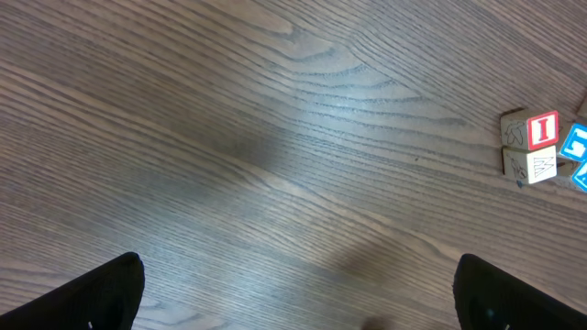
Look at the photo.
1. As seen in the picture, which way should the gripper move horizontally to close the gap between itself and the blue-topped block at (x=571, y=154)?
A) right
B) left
A
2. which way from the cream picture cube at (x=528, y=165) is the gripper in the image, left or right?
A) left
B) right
A
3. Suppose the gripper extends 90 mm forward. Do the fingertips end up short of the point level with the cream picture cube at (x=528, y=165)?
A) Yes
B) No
A
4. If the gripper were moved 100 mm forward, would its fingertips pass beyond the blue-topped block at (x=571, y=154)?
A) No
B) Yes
A
